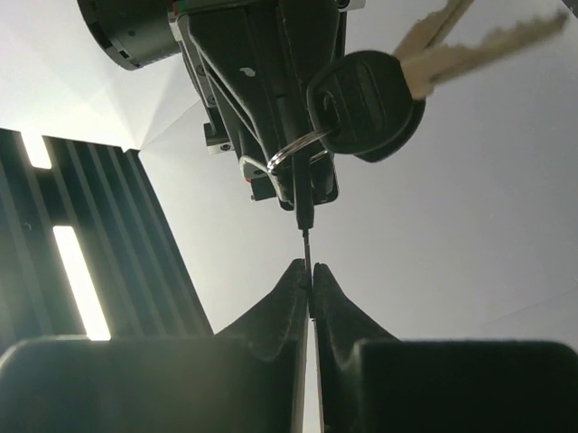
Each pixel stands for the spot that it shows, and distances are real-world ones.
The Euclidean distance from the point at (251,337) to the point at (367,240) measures 737mm.
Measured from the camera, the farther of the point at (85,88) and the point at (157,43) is the point at (85,88).
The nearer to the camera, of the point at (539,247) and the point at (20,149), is the point at (539,247).
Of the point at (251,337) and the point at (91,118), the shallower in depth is the point at (251,337).
